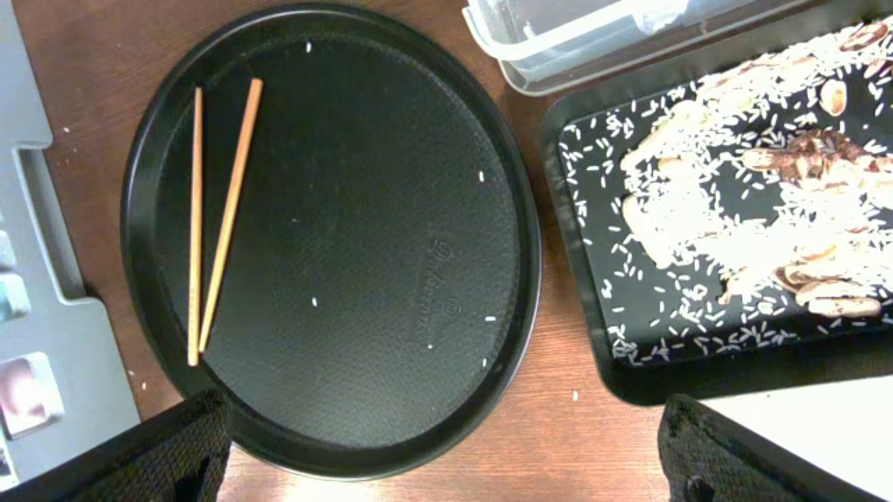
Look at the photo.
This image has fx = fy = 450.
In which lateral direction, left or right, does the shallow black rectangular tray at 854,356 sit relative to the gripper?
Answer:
Right.
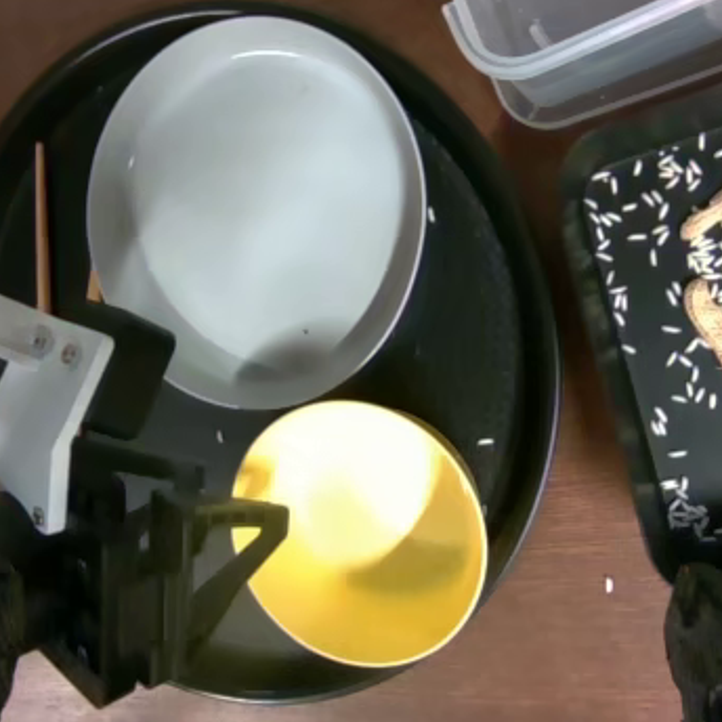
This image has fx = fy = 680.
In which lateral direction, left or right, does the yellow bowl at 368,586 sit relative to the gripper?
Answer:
Right.
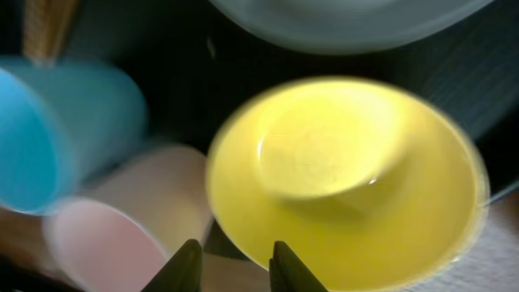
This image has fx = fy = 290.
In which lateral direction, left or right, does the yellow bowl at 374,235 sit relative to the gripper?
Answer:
Right.
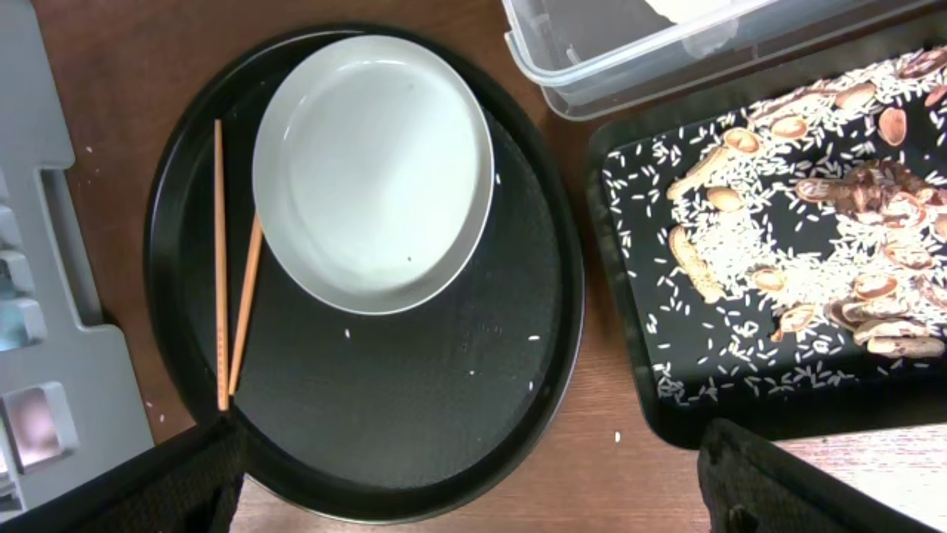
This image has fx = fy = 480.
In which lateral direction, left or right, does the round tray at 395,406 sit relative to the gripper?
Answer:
Left.
